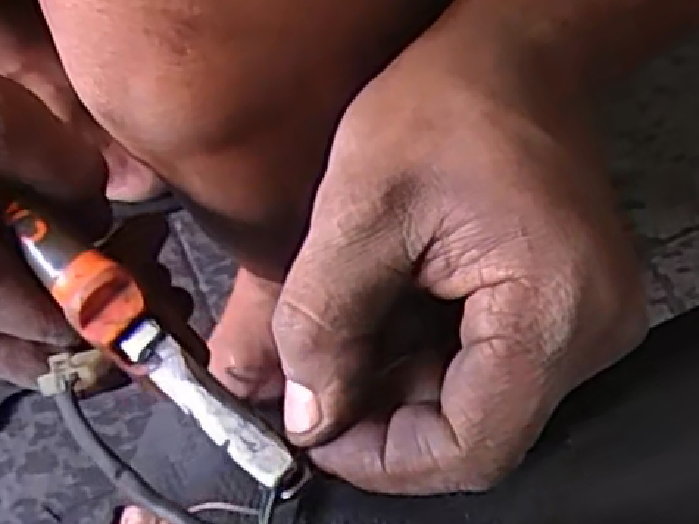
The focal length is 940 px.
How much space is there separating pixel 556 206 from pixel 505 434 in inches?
1.96

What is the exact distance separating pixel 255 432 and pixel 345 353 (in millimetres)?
31

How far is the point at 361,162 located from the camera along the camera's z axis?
8.65 inches

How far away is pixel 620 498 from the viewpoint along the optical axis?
0.24 metres

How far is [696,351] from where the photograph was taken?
0.25 meters

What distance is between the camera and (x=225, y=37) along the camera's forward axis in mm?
227

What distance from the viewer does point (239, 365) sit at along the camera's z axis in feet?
1.88

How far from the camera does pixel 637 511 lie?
0.24 metres

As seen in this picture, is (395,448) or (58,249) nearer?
(395,448)

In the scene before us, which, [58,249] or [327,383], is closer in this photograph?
[327,383]

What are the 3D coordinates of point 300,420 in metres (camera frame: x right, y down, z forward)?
(-0.011, 0.037, 0.221)

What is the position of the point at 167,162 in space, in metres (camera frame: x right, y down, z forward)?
(-0.054, -0.029, 0.279)

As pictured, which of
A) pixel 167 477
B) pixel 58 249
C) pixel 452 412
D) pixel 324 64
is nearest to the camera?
pixel 452 412

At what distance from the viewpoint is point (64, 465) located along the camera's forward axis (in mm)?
623

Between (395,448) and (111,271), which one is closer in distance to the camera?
(395,448)

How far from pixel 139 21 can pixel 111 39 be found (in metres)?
0.01

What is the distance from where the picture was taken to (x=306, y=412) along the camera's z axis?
22.0 cm

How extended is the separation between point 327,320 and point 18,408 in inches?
19.45

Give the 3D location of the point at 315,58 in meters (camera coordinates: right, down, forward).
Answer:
(-0.009, -0.053, 0.244)

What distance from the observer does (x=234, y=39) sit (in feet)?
0.75

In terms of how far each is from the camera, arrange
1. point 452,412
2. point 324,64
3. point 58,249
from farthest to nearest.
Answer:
point 58,249 > point 324,64 > point 452,412

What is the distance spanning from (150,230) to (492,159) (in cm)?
13.7

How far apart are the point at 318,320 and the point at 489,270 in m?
0.04
